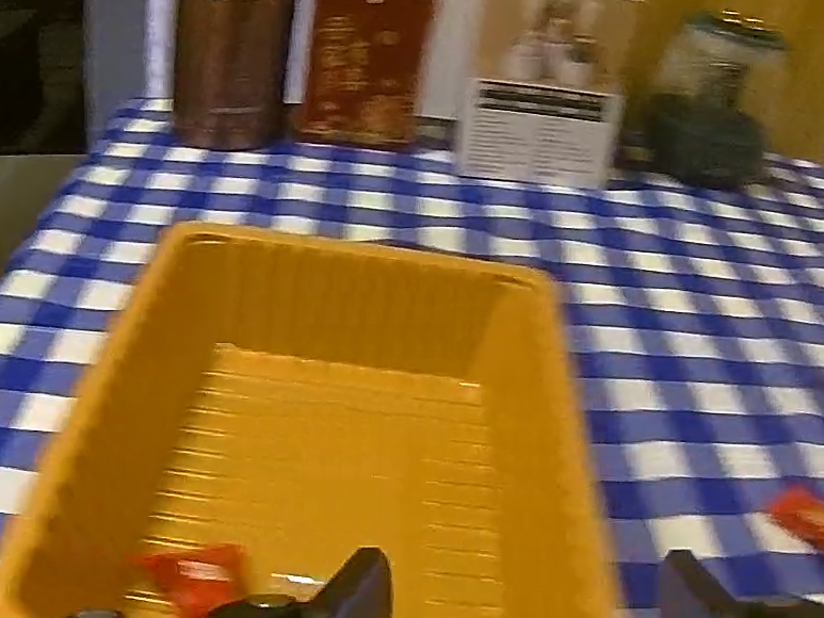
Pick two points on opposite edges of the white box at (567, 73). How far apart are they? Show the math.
Real size ≈ 12.5 cm
Edges: (474, 63), (621, 80)
Size in pixels = √((621 − 474)² + (80 − 63)²) = 148 px
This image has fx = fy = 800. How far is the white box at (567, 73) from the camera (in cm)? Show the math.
Depth = focal length × real size ÷ size in pixels = 800 × 12.5 ÷ 148 = 67.6 cm
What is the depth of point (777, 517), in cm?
40.1
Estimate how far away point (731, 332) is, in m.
0.557
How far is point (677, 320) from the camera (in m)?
0.554
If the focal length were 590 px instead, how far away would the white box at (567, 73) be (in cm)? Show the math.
Depth = focal length × real size ÷ size in pixels = 590 × 12.5 ÷ 148 = 49.8 cm
